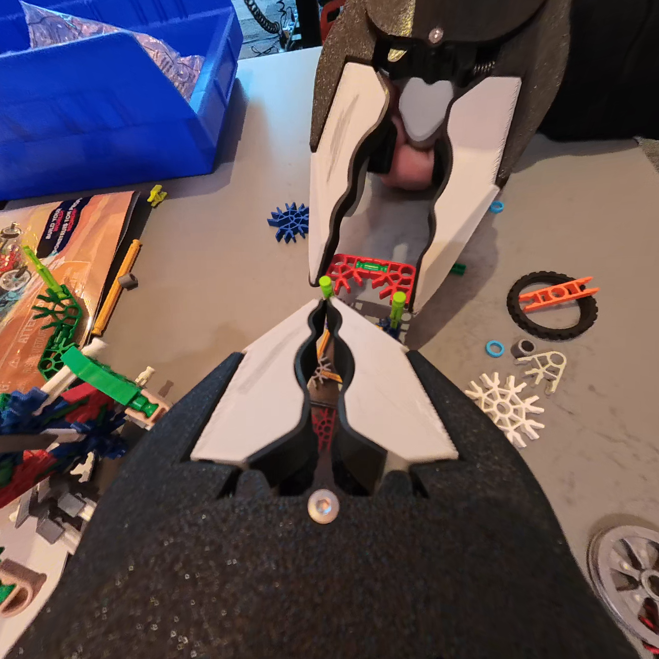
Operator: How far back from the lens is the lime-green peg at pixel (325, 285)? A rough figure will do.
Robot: 0.14 m
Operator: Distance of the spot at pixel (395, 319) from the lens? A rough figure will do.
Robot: 0.15 m
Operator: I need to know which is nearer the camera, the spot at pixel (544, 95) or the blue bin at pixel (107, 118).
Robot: the spot at pixel (544, 95)
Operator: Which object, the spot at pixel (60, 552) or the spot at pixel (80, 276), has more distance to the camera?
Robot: the spot at pixel (80, 276)
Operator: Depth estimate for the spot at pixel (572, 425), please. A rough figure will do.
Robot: 0.14 m
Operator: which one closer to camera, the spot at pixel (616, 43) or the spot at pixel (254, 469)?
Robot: the spot at pixel (254, 469)
